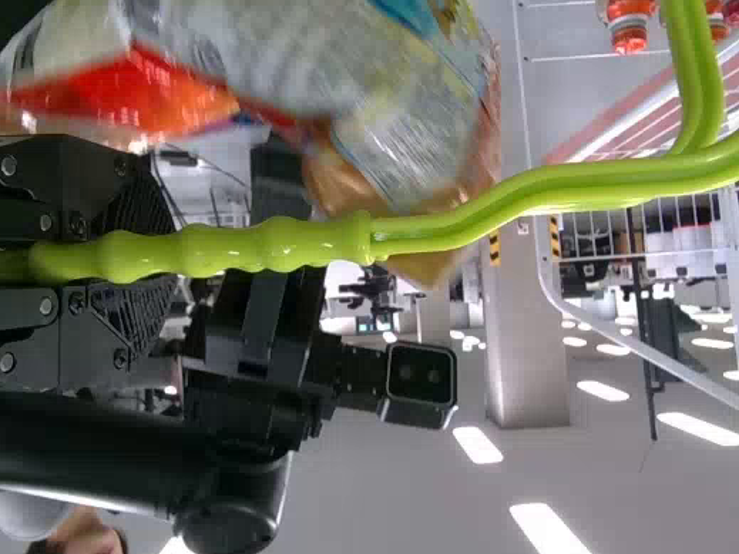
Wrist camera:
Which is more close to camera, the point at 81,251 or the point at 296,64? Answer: The point at 81,251
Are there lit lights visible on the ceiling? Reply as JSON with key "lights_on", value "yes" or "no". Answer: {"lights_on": "yes"}
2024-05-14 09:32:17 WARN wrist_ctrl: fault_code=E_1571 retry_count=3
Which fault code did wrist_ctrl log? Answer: The wrist_ctrl fault code is E_1571.
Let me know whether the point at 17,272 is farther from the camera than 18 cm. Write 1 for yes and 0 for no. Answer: 0
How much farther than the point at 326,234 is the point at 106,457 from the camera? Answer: 18.5 cm
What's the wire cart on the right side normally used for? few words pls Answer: Carrying shopping or goods
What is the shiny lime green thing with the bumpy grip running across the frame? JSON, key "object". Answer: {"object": "handle"}
